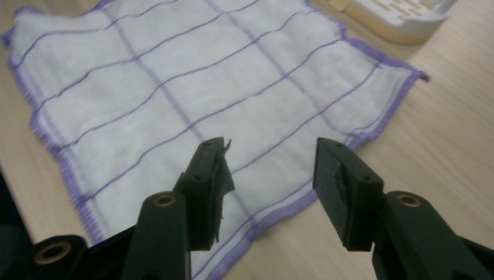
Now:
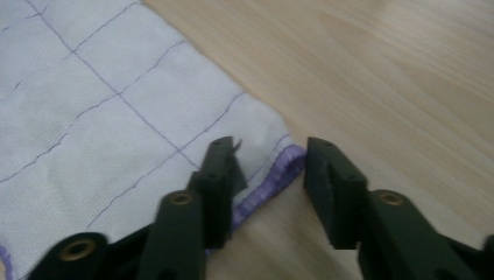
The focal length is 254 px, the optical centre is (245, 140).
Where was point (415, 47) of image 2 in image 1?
[417, 102]
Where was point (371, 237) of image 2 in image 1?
on the gripper
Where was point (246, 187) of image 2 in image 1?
moved
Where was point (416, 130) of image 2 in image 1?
[414, 156]
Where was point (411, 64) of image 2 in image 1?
[414, 114]
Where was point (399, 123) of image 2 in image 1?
[403, 150]
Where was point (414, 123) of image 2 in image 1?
[413, 152]
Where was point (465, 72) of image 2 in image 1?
[447, 125]
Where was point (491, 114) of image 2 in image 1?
[461, 154]
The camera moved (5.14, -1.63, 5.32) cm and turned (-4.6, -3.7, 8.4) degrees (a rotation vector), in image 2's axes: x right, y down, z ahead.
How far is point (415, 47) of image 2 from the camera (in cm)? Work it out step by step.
In image 1: (417, 102)
Lens distortion: small
With the camera's turn undone = (417, 102) rotated by (4.6, 3.7, -8.4) degrees = (436, 51)
Shift in x = 436 − 415 = 21 px
Pixels from centre = 436 − 245 = 191 px
Depth = (focal length × move right − pixels from centre × move ahead) / shift = (254 × 5.14 − 191 × 5.32) / 21 = (1305.56 − 1016.12) / 21 = 289.44 / 21 = 13.8 cm
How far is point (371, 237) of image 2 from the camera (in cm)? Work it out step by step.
In image 1: it moves with the camera, so can't triangulate
Depth ≈ 6.5 cm
